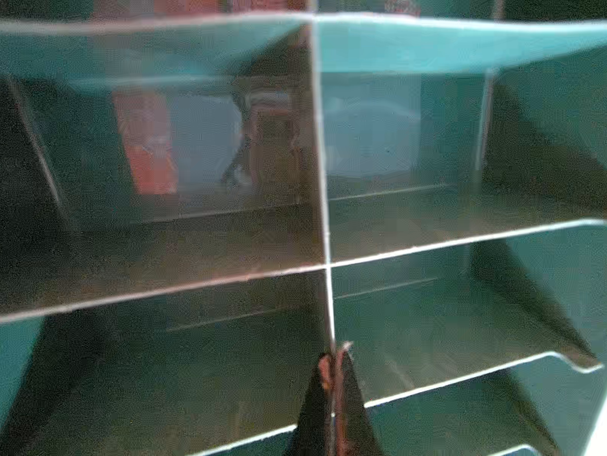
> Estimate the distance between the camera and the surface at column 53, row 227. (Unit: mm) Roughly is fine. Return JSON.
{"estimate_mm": 137}
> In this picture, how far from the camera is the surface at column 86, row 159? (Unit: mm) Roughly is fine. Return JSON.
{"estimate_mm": 133}
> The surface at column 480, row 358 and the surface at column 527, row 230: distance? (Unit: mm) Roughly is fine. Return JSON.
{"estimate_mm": 74}
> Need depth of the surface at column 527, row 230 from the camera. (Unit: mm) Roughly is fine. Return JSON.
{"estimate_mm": 84}
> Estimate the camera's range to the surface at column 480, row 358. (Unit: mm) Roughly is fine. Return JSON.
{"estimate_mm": 124}
